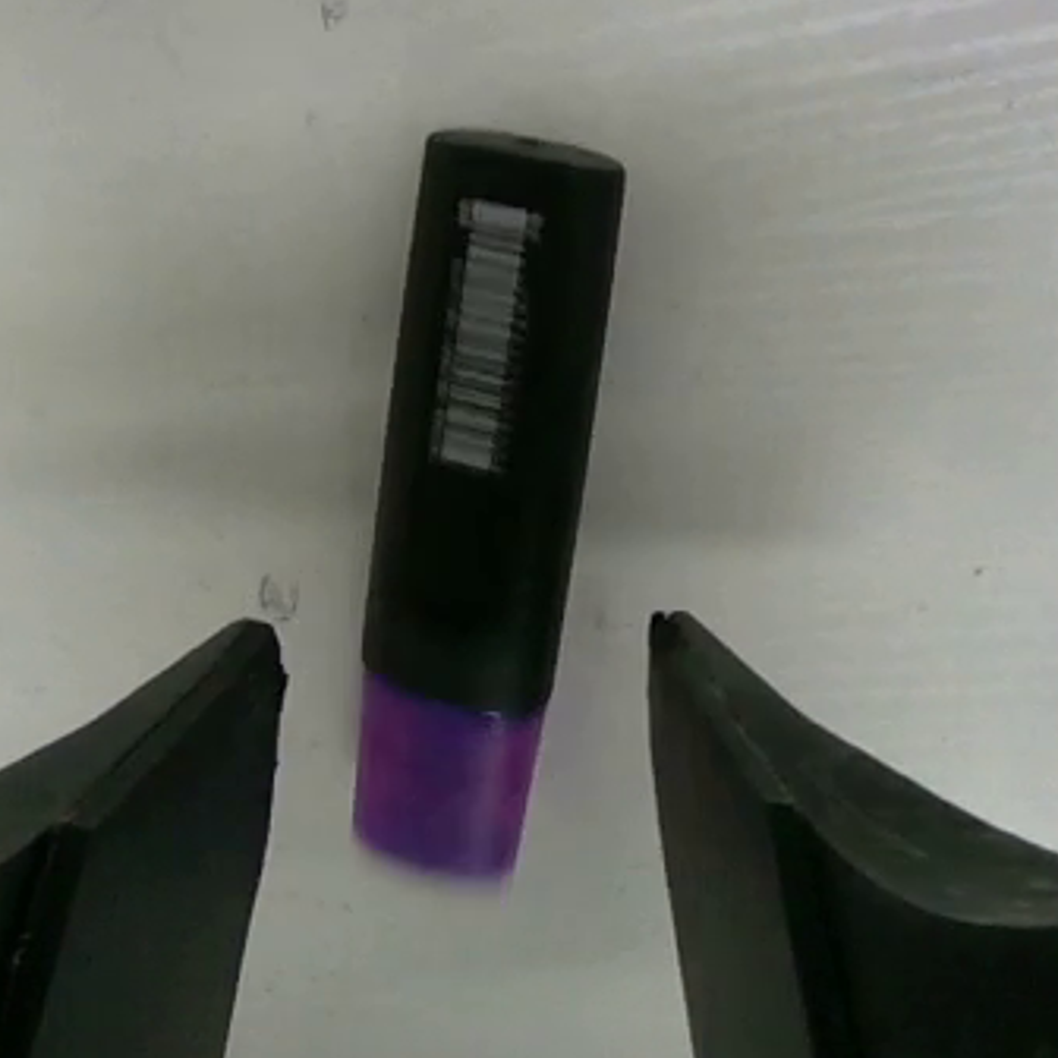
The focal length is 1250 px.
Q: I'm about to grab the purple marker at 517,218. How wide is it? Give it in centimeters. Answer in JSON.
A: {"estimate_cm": 2.4}
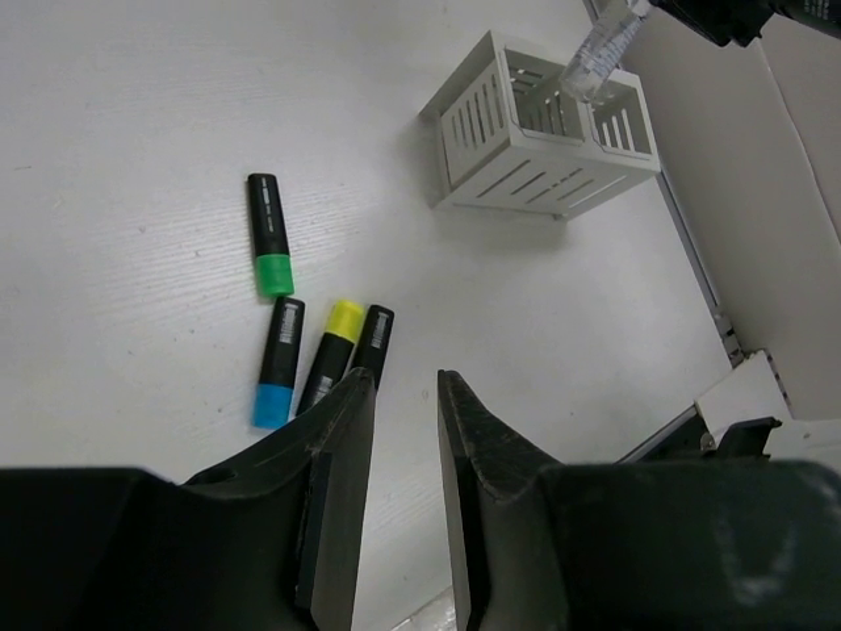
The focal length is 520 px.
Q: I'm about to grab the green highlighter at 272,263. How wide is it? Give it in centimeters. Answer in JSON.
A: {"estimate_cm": 2.6}
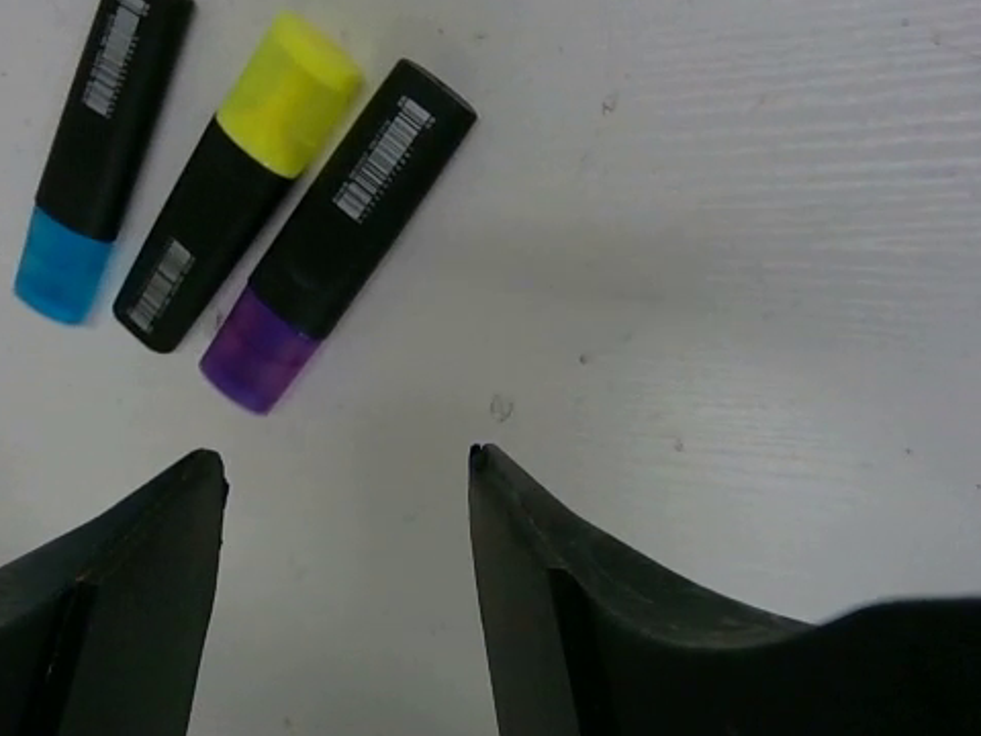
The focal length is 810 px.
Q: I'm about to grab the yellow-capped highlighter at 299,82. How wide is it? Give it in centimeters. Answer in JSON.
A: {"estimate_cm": 2.6}
